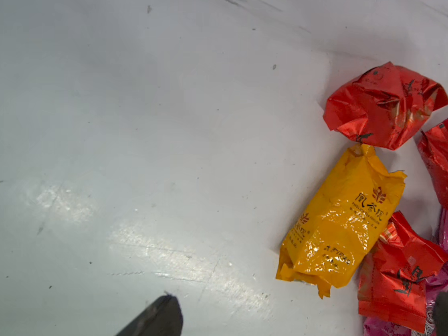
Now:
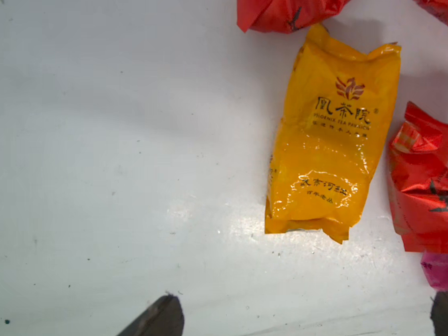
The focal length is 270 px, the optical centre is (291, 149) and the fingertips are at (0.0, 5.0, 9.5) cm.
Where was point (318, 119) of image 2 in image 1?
[354, 207]
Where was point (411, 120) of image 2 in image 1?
[394, 222]
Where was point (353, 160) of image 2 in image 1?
[362, 242]
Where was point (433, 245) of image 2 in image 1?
[383, 313]
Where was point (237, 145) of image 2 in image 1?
[275, 198]
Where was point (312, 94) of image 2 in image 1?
[358, 189]
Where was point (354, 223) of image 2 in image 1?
[341, 286]
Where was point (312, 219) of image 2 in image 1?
[310, 275]
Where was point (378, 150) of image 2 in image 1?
[375, 238]
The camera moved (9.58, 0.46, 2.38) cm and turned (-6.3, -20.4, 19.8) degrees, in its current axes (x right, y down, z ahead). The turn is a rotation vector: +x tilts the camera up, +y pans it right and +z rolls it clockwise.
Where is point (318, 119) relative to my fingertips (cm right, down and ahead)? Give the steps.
In image 1: (354, 207)
Lens distortion: small
With the camera's turn undone = (354, 207) rotated by (6.3, 20.4, -19.8) degrees = (481, 137)
Parallax in x = 481 - 318 = 163 px
Pixels from centre = 481 - 291 = 190 px
Depth = (focal length × move right - pixels from centre × move ahead) / parallax = (270 × 9.58 - 190 × 2.38) / 163 = (2586.6 - 452.2) / 163 = 2134.4 / 163 = 13.1 cm
Right of the camera = (x - centre x) × depth / focal length = (318 - 291) × 13.1 / 270 = 1.3 cm
Down from the camera = (y - centre y) × depth / focal length = (119 - 149) × 13.1 / 270 = -1.5 cm
Offset = (right, down, depth) - fingertips = (1.3, -1.5, 13.1) - (0.0, 5.0, 9.5) = (1.3, -6.5, 3.6) cm
Between the fingers? no
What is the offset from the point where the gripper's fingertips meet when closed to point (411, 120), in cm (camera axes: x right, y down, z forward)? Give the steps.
In image 1: (394, 222)
Lens distortion: small
With the camera's turn undone = (394, 222) rotated by (6.3, 20.4, -19.8) degrees = (543, 138)
Parallax in x = 543 - 411 = 132 px
Pixels from centre = 543 - 291 = 252 px
Depth = (focal length × move right - pixels from centre × move ahead) / parallax = (270 × 9.58 - 252 × 2.38) / 132 = (2586.6 - 599.76) / 132 = 1986.84 / 132 = 15.1 cm
Right of the camera = (x - centre x) × depth / focal length = (411 - 291) × 15.1 / 270 = 6.7 cm
Down from the camera = (y - centre y) × depth / focal length = (120 - 149) × 15.1 / 270 = -1.6 cm
Offset = (right, down, depth) - fingertips = (6.7, -1.6, 15.1) - (0.0, 5.0, 9.5) = (6.7, -6.6, 5.6) cm
Between the fingers? no
